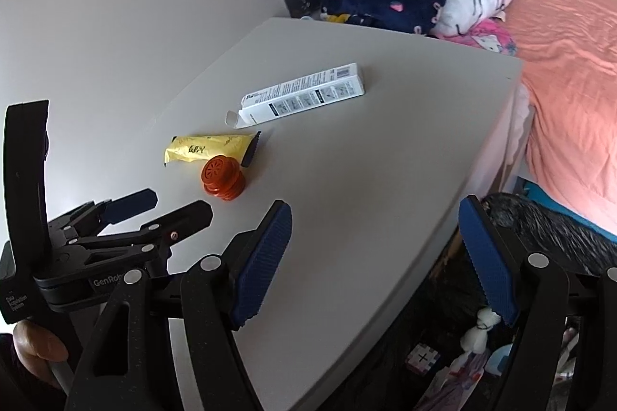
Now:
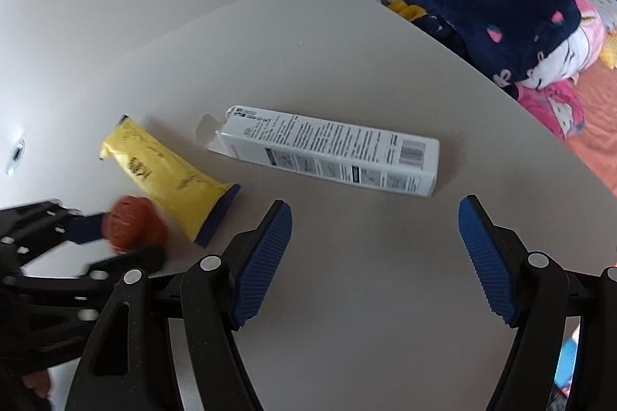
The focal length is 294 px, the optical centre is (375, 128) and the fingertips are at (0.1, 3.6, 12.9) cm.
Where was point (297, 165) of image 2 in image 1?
[288, 107]
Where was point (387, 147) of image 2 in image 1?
[329, 75]
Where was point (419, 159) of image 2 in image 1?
[347, 73]
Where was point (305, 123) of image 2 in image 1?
[285, 84]
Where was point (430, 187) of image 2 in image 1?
[360, 86]
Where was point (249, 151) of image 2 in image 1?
[260, 112]
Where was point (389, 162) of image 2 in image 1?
[332, 80]
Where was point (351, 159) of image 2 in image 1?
[313, 87]
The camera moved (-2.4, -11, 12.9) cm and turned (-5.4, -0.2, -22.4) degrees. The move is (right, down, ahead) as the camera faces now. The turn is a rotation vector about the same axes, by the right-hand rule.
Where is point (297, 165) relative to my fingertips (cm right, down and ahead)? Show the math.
In image 1: (288, 107)
Lens distortion: small
Corrected for the turn = (288, 107) rotated by (5.4, 0.2, 22.4) degrees = (308, 48)
Parallax in y = 48 − 165 = -117 px
Pixels from centre = 48 − 128 = -80 px
Depth = (focal length × move down − pixels from centre × move ahead) / parallax = (294 × (-11) − (-80) × 12.9) / (-117) = (-3234 − (-1032)) / (-117) = -2202 / (-117) = 18.8 cm
Right of the camera ≈ -5.2 cm
Down from the camera ≈ 2.4 cm
Offset = (right, down, depth) − fingertips = (-5.2, 2.4, 18.8) − (0.1, 3.6, 12.9) = (-5.3, -1.2, 5.9) cm
Between the fingers? no
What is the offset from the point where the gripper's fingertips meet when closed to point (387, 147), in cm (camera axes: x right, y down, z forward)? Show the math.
In image 1: (329, 75)
Lens distortion: small
Corrected for the turn = (329, 75) rotated by (5.4, 0.2, 22.4) degrees = (359, 33)
Parallax in y = 33 − 147 = -114 px
Pixels from centre = 33 − 128 = -95 px
Depth = (focal length × move down − pixels from centre × move ahead) / parallax = (294 × (-11) − (-95) × 12.9) / (-114) = (-3234 − (-1225.5)) / (-114) = -2008.5 / (-114) = 17.6 cm
Right of the camera = (x − centre x) × depth / focal length = (387 − 375) × 17.6 / 294 = 0.7 cm
Down from the camera = (y − centre y) × depth / focal length = (147 − 128) × 17.6 / 294 = 1.1 cm
Offset = (right, down, depth) − fingertips = (0.7, 1.1, 17.6) − (0.1, 3.6, 12.9) = (0.6, -2.5, 4.7) cm
Between the fingers? no
